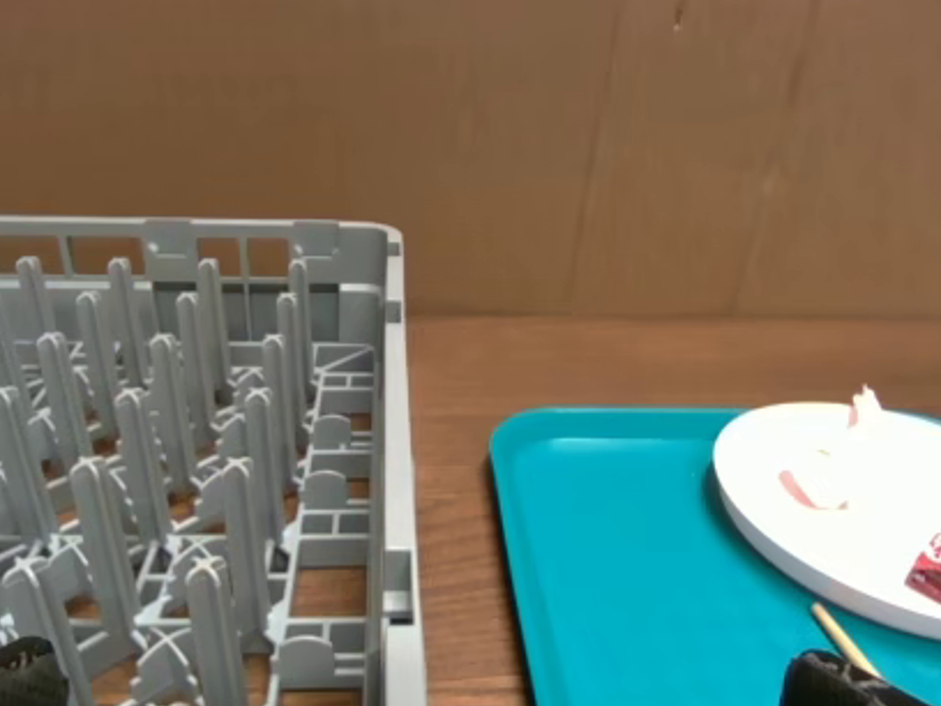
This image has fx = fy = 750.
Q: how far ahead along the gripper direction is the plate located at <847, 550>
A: 22.9 centimeters
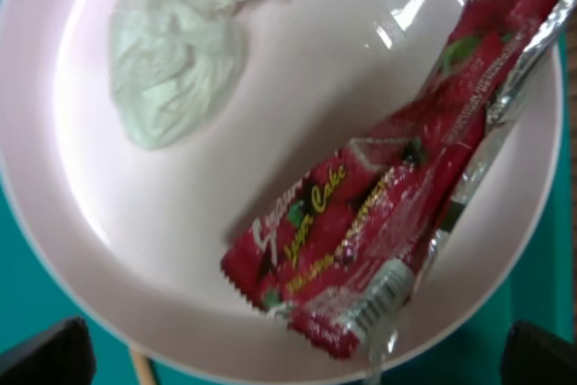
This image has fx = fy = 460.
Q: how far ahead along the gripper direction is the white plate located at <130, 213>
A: 8.3 centimeters
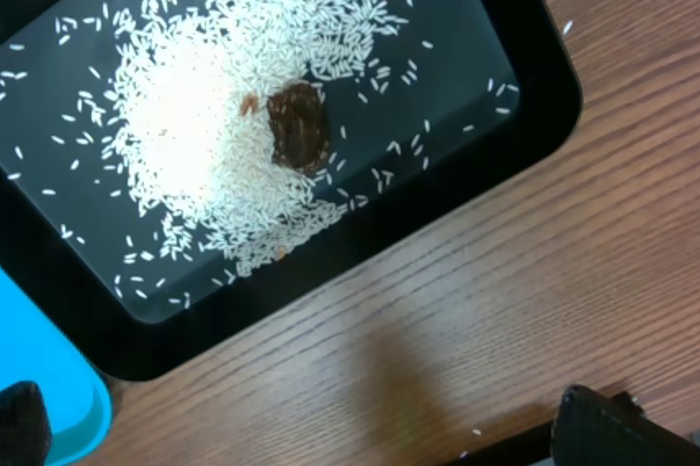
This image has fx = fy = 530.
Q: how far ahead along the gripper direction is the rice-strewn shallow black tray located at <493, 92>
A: 20.1 centimeters
